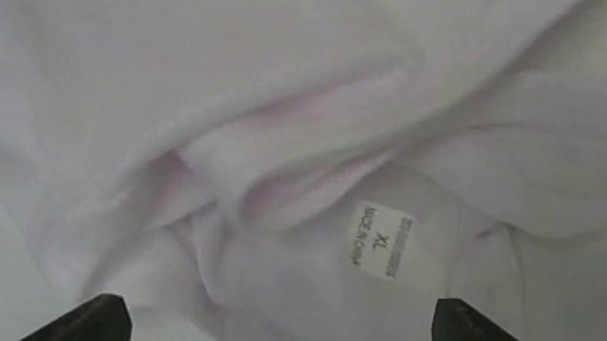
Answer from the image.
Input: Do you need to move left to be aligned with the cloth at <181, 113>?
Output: Yes.
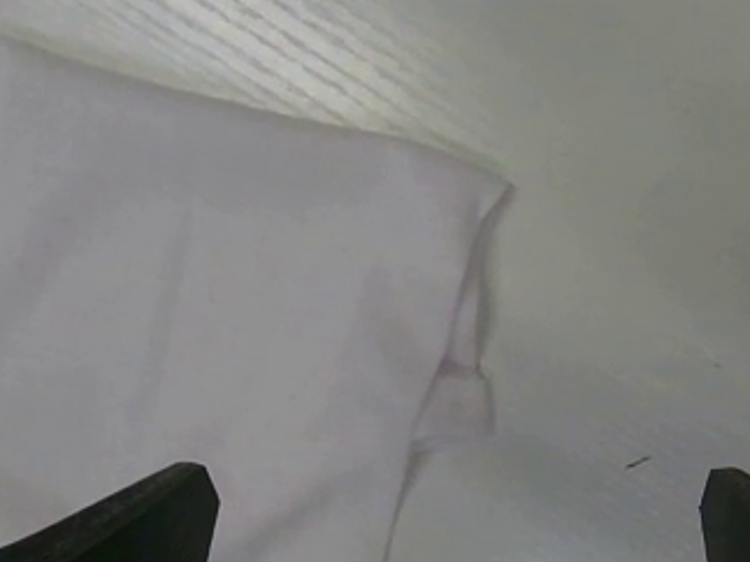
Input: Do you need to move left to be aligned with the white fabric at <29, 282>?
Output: Yes.
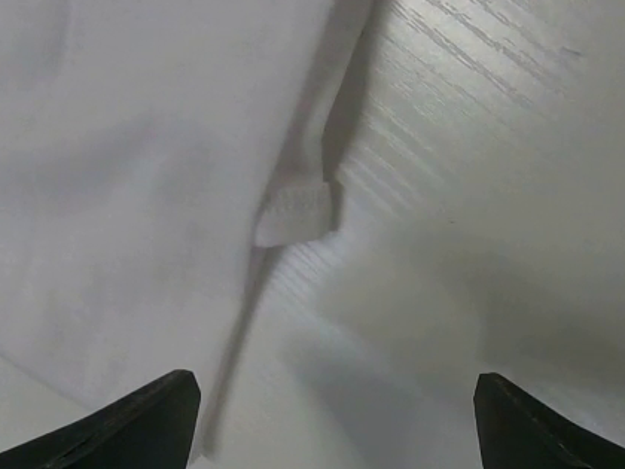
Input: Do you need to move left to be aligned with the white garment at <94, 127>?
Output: Yes.
